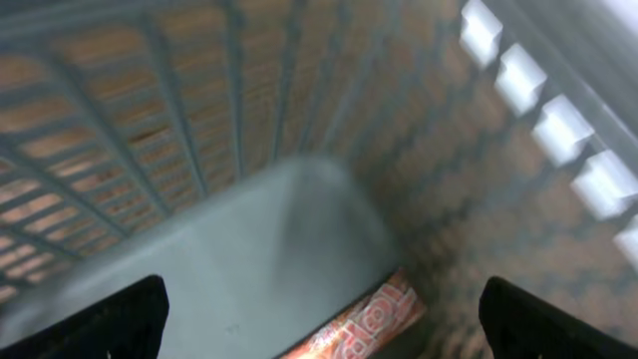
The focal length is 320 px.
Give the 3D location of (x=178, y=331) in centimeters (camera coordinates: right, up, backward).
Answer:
(-12.0, -12.9, -27.2)

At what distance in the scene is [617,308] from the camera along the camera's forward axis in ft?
0.59

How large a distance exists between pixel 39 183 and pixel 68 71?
7.6cm

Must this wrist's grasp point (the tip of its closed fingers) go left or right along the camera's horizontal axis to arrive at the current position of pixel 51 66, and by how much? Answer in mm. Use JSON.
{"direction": "left", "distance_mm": 98}

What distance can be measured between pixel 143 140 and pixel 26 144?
0.05m

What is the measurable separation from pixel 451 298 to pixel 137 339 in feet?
0.91

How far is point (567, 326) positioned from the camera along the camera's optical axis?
6.4 cm

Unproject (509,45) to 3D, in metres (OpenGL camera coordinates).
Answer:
(0.100, 0.071, -0.170)

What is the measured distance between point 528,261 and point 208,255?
25.7cm

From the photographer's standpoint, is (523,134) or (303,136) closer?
(523,134)

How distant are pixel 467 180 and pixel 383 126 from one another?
8.2 cm

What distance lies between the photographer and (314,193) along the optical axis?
13.50 inches

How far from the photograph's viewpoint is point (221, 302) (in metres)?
0.29

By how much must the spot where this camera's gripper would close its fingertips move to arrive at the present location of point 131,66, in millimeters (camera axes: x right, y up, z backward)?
(-80, 82, -41)

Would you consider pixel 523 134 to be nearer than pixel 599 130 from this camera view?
No

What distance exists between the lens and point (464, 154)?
0.731 feet

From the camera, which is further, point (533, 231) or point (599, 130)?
point (533, 231)

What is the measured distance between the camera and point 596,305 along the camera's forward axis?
18.9 centimetres

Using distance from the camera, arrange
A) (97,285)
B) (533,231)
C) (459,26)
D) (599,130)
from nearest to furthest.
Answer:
(599,130) → (459,26) → (533,231) → (97,285)

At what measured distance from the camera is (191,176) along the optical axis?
24.9 cm

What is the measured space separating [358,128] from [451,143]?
93mm

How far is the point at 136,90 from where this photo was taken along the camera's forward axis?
0.15 meters

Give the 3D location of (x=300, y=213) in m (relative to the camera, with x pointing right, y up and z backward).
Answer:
(-0.021, -0.035, -0.332)

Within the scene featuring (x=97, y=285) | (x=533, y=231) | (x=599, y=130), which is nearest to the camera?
(x=599, y=130)

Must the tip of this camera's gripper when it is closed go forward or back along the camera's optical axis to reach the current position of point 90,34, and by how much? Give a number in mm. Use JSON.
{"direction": "forward", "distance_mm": 20}

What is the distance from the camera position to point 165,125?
18.2cm

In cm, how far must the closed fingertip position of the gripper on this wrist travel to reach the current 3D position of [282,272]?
22.3
